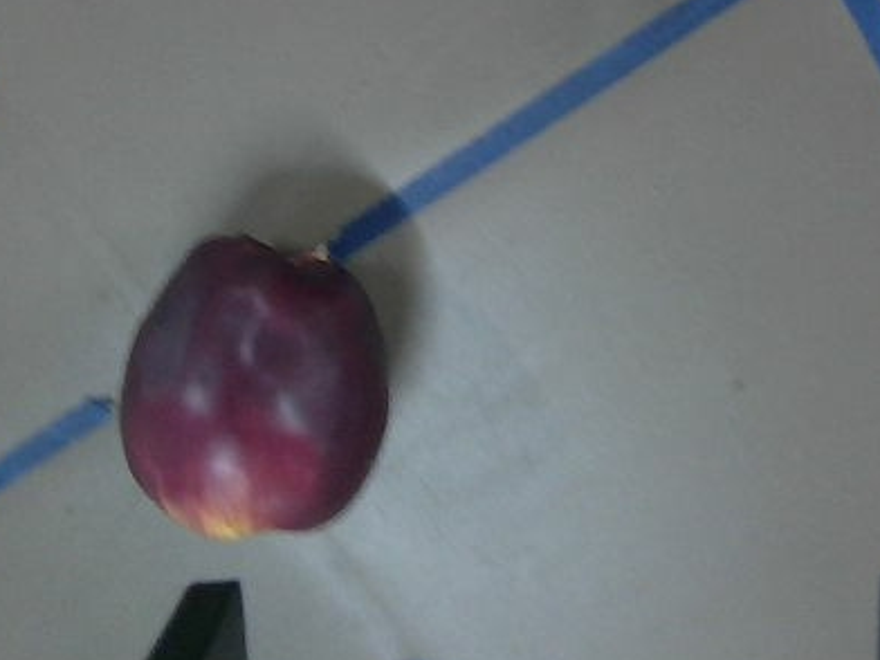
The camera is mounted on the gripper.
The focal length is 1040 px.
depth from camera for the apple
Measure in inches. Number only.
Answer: 11.3
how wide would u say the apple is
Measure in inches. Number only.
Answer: 3.0
